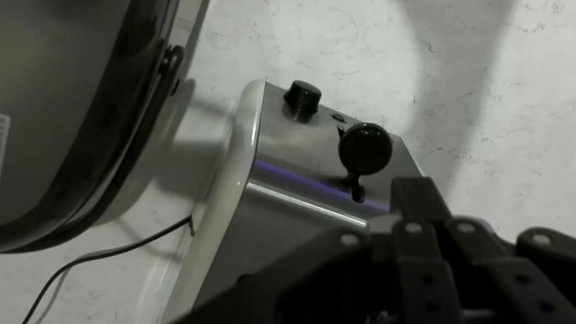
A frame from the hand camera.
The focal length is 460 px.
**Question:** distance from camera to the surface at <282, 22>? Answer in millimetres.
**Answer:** 383 millimetres

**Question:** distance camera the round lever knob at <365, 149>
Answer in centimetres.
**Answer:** 26.5 centimetres

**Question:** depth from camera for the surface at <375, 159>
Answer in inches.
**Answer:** 10.5 inches

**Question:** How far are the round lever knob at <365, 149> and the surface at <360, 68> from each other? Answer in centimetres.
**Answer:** 15.5 centimetres

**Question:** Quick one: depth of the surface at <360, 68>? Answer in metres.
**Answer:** 0.400 metres

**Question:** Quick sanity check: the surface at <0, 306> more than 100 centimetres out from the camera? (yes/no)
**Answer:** No

